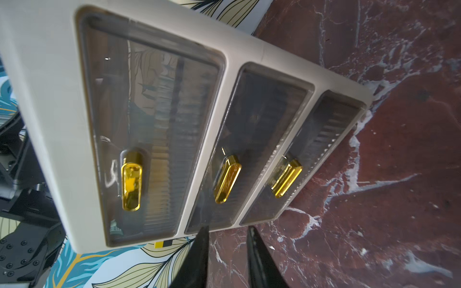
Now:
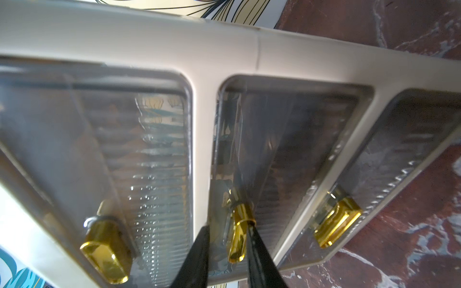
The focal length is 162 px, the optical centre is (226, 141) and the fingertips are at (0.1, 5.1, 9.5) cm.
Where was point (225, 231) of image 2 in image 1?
[215, 179]
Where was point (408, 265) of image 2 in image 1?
[324, 206]
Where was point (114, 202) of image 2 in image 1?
[151, 136]
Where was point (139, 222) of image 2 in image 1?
[158, 158]
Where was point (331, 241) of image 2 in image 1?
[283, 192]
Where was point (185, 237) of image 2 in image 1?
[187, 177]
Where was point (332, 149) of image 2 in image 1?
[291, 121]
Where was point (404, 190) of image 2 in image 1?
[327, 159]
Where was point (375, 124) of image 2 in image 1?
[312, 109]
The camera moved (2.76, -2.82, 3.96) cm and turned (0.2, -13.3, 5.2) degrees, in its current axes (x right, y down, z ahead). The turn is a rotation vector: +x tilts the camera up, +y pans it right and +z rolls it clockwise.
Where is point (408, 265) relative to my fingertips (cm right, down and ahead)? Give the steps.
In image 1: (324, 206)
Lens distortion: small
With the camera's turn undone = (324, 206) rotated by (-0.2, 13.3, -5.2) degrees = (393, 207)
Shift in y = 207 - 265 = -58 px
Pixels from centre = 207 - 141 = 66 px
Depth = (focal length · move down - pixels from centre · move ahead) / shift = (162 · (-2.82) - 66 · 3.96) / (-58) = (-456.84 - 261.36) / (-58) = -718.2 / (-58) = 12.4 cm
Right of the camera ≈ 14.0 cm
Down from the camera ≈ 8.9 cm
Offset = (right, down, depth) - fingertips = (14.0, 8.9, 12.4) - (0.1, 5.1, 9.5) = (13.9, 3.8, 2.9) cm
Would closing now pinch that exact spot? no
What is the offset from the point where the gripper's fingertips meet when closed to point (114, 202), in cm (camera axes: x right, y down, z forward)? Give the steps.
In image 1: (151, 136)
Lens distortion: small
With the camera's turn undone = (151, 136) rotated by (-0.2, 13.3, -5.2) degrees = (193, 142)
Shift in x = 193 - 114 = 79 px
Pixels from centre = 193 - 226 = -33 px
Depth = (focal length · move right - pixels from centre · move ahead) / shift = (162 · 2.76 - (-33) · 3.96) / 79 = (447.12 - (-130.68)) / 79 = 577.8 / 79 = 7.3 cm
Right of the camera ≈ -5.0 cm
Down from the camera ≈ 2.6 cm
Offset = (right, down, depth) - fingertips = (-5.0, 2.6, 7.3) - (0.1, 5.1, 9.5) = (-5.1, -2.5, -2.2) cm
Would closing now pinch that exact spot? no
